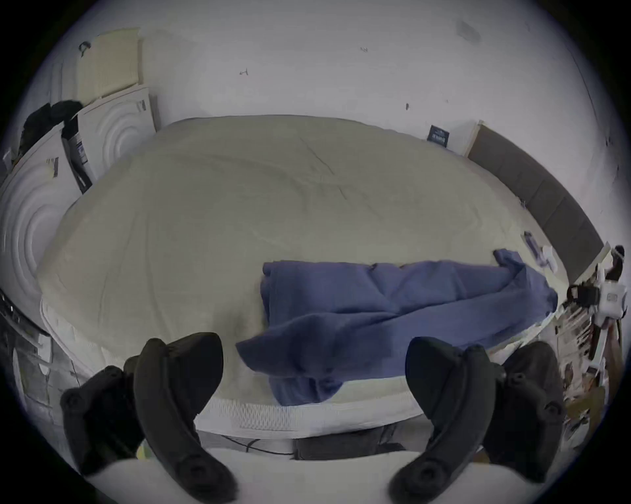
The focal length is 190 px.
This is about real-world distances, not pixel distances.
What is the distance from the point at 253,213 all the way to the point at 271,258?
0.286 feet

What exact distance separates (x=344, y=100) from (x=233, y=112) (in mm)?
654

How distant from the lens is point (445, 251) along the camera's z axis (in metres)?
0.273

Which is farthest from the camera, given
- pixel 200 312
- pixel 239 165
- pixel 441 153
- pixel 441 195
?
pixel 441 153

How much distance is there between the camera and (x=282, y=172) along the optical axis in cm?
34.8

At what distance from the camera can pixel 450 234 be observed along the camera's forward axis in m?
0.306

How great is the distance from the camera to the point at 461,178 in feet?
1.817

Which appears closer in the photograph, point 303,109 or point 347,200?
point 347,200

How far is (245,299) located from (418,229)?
0.293 metres

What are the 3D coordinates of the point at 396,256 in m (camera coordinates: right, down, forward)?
(0.113, 0.005, 0.248)

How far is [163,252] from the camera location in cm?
20.1

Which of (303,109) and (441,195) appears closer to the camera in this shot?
(441,195)

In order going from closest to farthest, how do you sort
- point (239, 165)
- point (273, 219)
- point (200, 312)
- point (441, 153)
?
point (200, 312) < point (273, 219) < point (239, 165) < point (441, 153)

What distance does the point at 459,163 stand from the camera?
0.738m

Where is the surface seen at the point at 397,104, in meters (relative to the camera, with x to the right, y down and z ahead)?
(0.495, -0.903, 0.827)

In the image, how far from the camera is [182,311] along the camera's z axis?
0.530 feet

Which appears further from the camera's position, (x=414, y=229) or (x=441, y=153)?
(x=441, y=153)

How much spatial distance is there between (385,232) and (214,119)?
3.531 ft

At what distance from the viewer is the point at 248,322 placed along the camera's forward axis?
6.65 inches

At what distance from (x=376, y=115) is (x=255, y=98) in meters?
0.718

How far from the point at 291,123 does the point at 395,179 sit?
21.81 inches

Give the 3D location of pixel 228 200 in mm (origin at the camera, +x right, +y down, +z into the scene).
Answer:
(-143, -85, 276)

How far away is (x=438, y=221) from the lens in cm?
32.3
